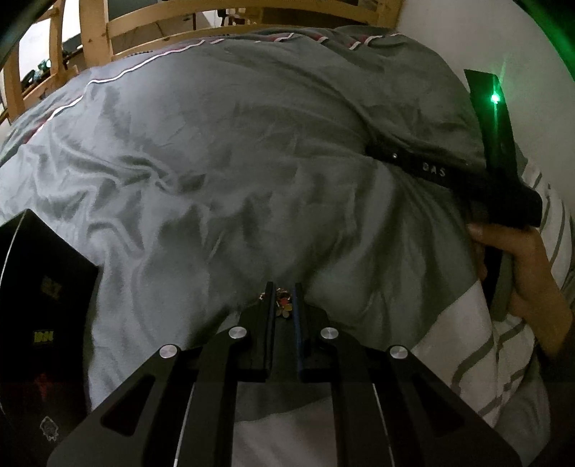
In this picture, how far from the camera is the flower charm at column 283, row 305? Give it in mm.
112

Find the distance between the spot at column 345, row 334 and the camera. Give it in mm.
78

farther from camera: the spot at column 107, row 202 than the grey duvet at column 234, row 161? Return a boolean.
False

From the camera, how far is the spot at column 136, row 335? Give it in mm.
87

Please report the distance between the lens and the spot at column 177, row 297. Give it in mm.
103

distance from camera to the spot at column 406, row 246? Give it in mm.
144

Determine the distance from the spot at column 299, row 333 to the grey duvet at column 234, row 161. Give it in mm.
138

From where this photo was taken, how far away is the spot at column 354, row 314? Give it in mm.
119

